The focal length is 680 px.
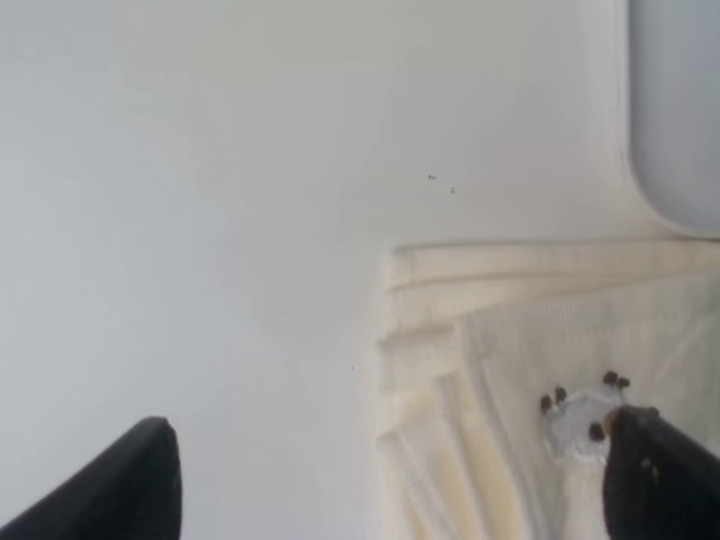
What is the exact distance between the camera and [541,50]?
9.55 inches

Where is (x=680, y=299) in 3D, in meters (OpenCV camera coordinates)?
(0.118, 0.012, 0.254)

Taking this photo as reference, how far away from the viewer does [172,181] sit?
239 mm

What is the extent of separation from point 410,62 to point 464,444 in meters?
0.139

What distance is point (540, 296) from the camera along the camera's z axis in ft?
0.821

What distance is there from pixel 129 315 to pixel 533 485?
0.525 ft

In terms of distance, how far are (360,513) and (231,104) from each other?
0.155 metres

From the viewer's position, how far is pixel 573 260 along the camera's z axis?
9.84 inches

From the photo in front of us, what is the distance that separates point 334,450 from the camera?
25.2cm

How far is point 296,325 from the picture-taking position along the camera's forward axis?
9.73 inches

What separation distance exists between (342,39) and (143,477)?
180mm

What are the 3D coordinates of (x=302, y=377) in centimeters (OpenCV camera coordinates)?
(-2.0, 4.0, 24.9)

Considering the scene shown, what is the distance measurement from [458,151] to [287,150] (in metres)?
0.061

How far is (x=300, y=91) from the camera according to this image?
0.239 meters

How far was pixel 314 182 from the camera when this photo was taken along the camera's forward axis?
242 mm

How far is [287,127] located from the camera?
0.240 m

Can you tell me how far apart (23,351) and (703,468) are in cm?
22.3

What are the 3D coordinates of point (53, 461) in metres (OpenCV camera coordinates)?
(-0.108, 0.069, 0.246)
